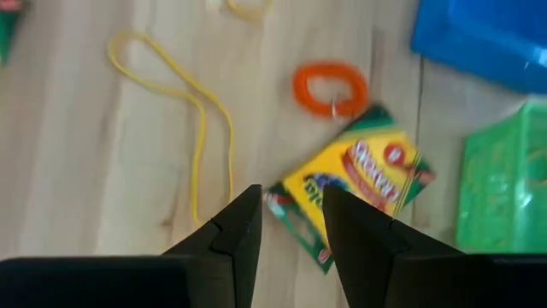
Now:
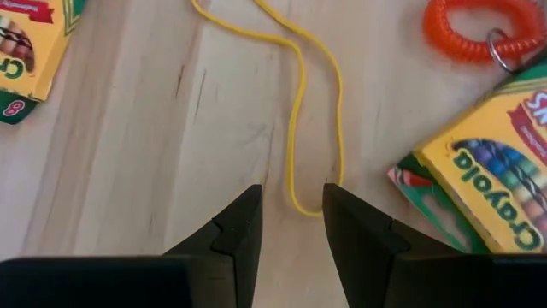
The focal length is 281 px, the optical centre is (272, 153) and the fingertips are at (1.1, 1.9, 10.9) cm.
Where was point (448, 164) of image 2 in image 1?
[300, 190]
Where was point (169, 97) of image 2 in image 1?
[96, 142]
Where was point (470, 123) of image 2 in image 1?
[316, 161]
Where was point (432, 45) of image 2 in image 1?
[298, 101]
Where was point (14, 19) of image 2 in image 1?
out of view
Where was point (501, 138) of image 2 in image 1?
[334, 172]
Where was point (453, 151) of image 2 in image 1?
[304, 180]
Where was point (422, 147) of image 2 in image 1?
[285, 178]
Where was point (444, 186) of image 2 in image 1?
[298, 205]
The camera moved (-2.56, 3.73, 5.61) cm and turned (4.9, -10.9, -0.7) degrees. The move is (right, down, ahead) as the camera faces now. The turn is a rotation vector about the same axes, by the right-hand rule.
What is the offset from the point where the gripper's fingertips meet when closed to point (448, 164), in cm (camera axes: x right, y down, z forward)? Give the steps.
Same point in image 1: (300, 190)
Lens distortion: small
With the camera's turn undone = (300, 190) rotated by (-4.9, 10.9, 0.7) degrees = (356, 217)
Shift in x = 356 − 448 = -92 px
Pixels from centre = 356 − 272 = 84 px
Depth = (focal length × move right − pixels from centre × move ahead) ÷ shift = (281 × (-2.56) − 84 × 5.61) ÷ (-92) = (-719.36 − 471.24) ÷ (-92) = -1190.6 ÷ (-92) = 12.9 cm
Right of the camera = (x − centre x) × depth ÷ focal length = (448 − 272) × 12.9 ÷ 281 = 8.1 cm
Down from the camera = (y − centre y) × depth ÷ focal length = (164 − 153) × 12.9 ÷ 281 = 0.5 cm
From the fingertips = (right, down, depth) − fingertips = (8.1, 0.5, 12.9) − (1.1, 1.9, 10.9) = (7.0, -1.4, 2.0) cm
Would the fingertips close on that exact spot? no
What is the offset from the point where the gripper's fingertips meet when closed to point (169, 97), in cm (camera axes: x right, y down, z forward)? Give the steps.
Same point in image 1: (96, 142)
Lens distortion: small
With the camera's turn undone = (96, 142) rotated by (-4.9, 10.9, 0.7) degrees = (163, 164)
Shift in y = 164 − 97 = 67 px
Pixels from centre = 164 − 153 = 11 px
Depth = (focal length × move down − pixels from centre × move ahead) ÷ shift = (281 × 3.73 − 11 × 5.61) ÷ 67 = (1048.13 − 61.71) ÷ 67 = 986.42 ÷ 67 = 14.7 cm
Right of the camera = (x − centre x) × depth ÷ focal length = (169 − 272) × 14.7 ÷ 281 = -5.4 cm
Down from the camera = (y − centre y) × depth ÷ focal length = (97 − 153) × 14.7 ÷ 281 = -2.9 cm
From the fingertips = (right, down, depth) − fingertips = (-5.4, -2.9, 14.7) − (1.1, 1.9, 10.9) = (-6.5, -4.8, 3.8) cm
Would the fingertips close on that exact spot? no
